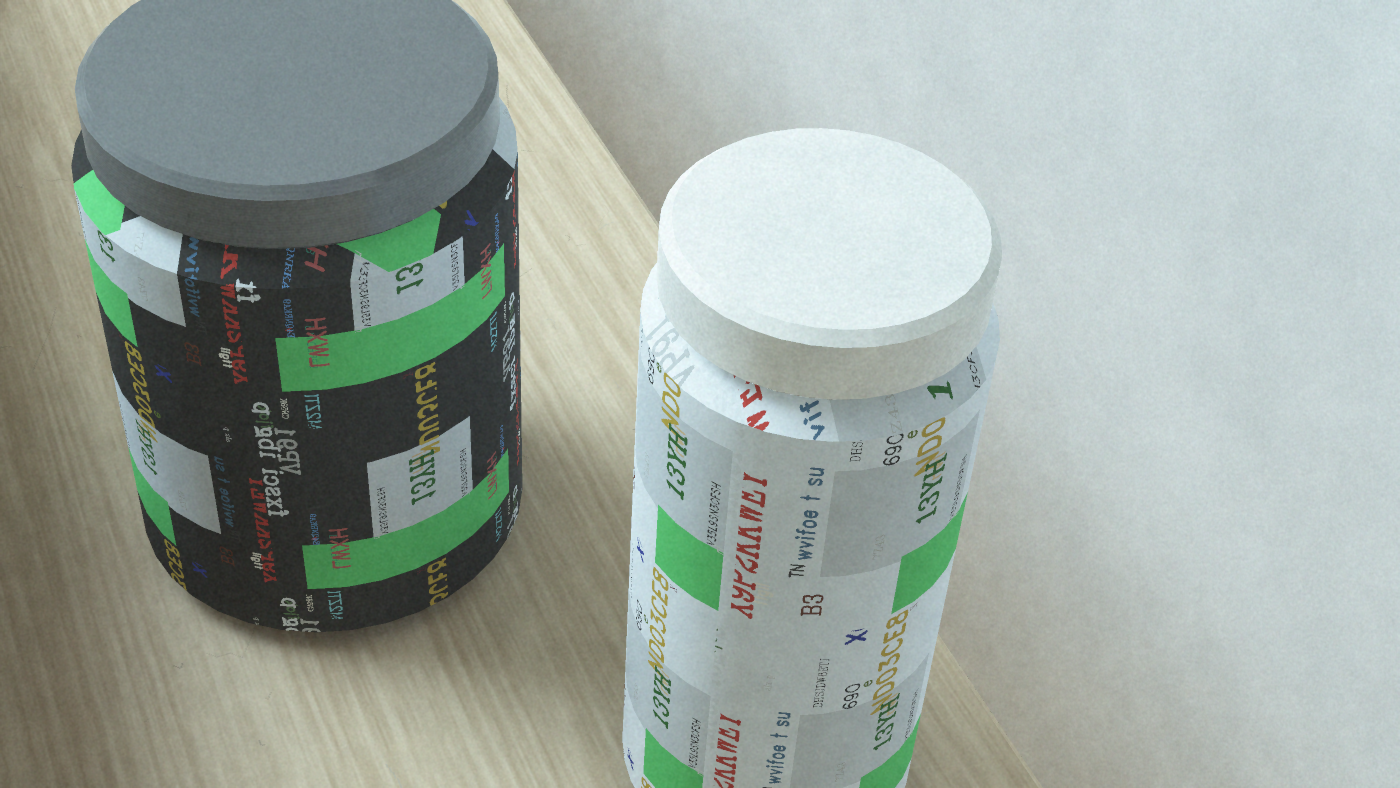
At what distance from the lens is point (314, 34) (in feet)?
1.288

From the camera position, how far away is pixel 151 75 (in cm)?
38.0

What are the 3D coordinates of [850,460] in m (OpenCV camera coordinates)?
(0.024, 0.011, 0.318)

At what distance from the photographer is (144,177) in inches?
14.20

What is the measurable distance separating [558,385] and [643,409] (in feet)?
0.547

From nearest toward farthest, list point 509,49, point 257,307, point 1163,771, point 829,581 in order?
1. point 829,581
2. point 257,307
3. point 509,49
4. point 1163,771

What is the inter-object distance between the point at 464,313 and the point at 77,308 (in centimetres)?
17.0

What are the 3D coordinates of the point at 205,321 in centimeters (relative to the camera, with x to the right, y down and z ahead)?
(-9.4, -1.4, 37.4)

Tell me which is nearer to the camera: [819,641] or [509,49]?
[819,641]

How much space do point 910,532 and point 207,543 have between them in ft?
0.544

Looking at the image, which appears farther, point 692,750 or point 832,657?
point 692,750

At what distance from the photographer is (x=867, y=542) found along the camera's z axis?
1.092 ft

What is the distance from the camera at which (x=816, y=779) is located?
1.242 ft

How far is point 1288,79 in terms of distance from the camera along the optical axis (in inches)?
22.45

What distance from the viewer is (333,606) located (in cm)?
43.0

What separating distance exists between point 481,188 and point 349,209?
1.32 inches

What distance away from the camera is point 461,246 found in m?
0.382
